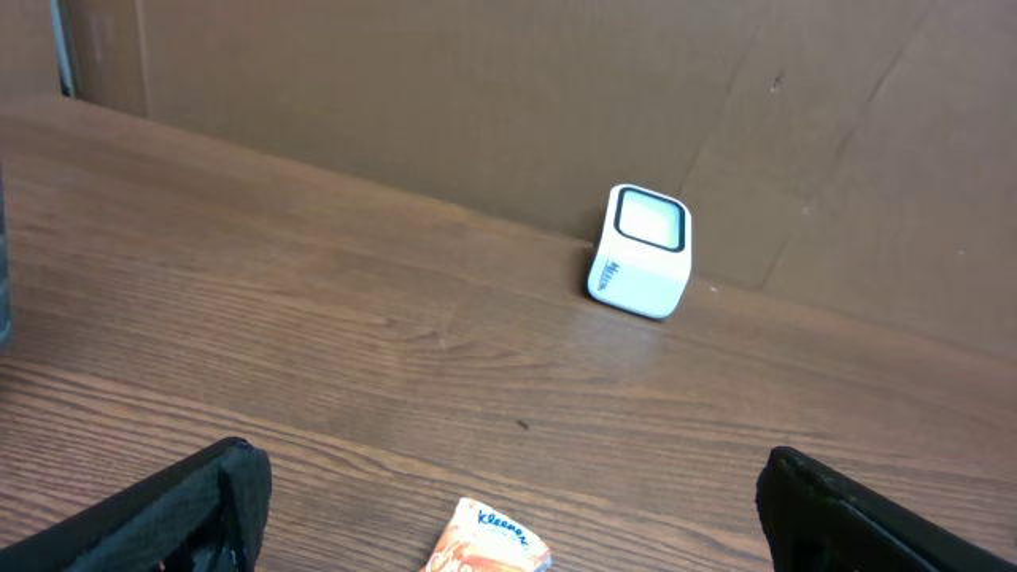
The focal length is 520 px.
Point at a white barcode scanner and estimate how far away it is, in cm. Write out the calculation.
Location: (641, 270)
Edges: (599, 240), (690, 264)
Span in the image = sqrt((690 - 599)**2 + (264 - 240)**2) = 94 px
True span ~ 8.9 cm
Distance = focal length * true span / span in the image = 520 * 8.9 / 94 = 49.2 cm
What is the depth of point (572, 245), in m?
0.607
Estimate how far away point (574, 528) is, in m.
0.285
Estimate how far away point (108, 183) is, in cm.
46.3
